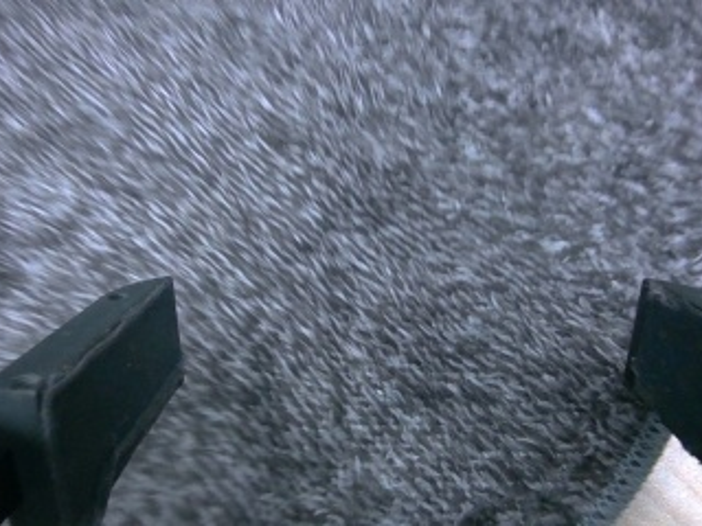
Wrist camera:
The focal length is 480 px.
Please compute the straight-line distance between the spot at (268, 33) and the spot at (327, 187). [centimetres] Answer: Looks like 6.3 cm.
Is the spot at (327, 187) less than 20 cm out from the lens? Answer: yep
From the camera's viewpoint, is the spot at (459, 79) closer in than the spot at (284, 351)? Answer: nope
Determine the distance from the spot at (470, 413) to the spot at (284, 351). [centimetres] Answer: That's roughly 4.7 cm.
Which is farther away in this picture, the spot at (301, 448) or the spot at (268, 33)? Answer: The spot at (268, 33) is further away.
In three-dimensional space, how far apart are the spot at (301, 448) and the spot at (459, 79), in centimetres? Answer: They're about 10.9 cm apart.
